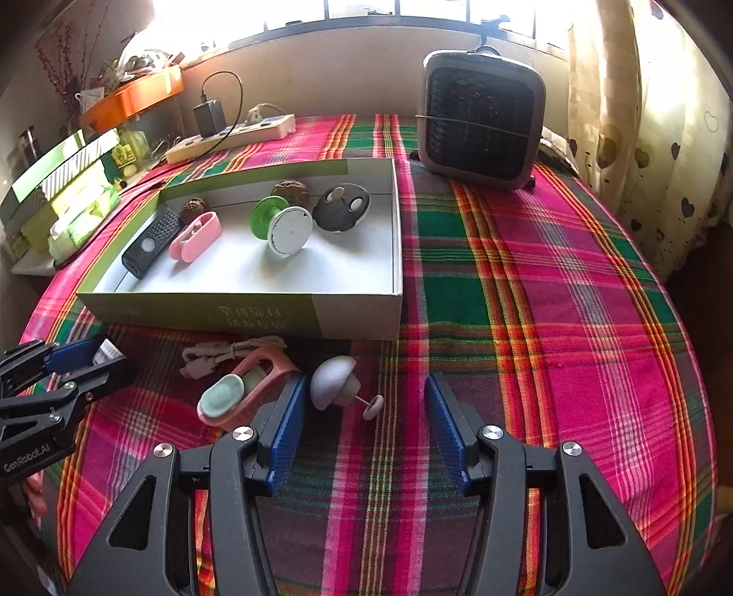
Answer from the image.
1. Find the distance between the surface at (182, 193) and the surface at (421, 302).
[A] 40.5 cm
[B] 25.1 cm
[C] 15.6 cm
[B] 25.1 cm
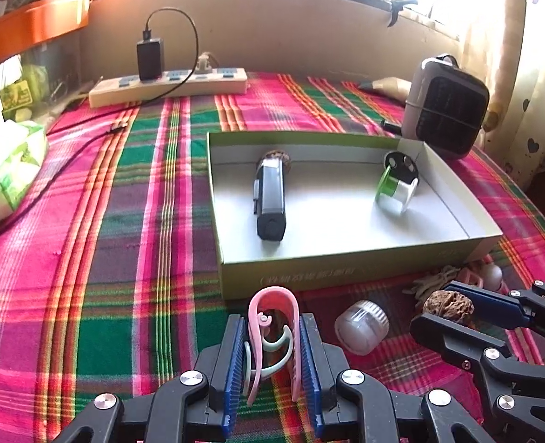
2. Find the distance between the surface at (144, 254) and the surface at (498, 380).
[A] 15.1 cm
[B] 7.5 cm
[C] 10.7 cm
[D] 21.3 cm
[D] 21.3 cm
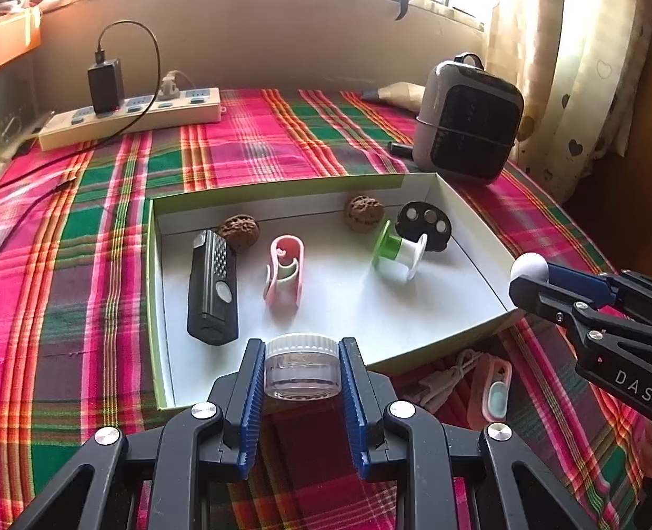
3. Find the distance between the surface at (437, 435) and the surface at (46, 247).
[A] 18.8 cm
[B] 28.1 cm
[B] 28.1 cm
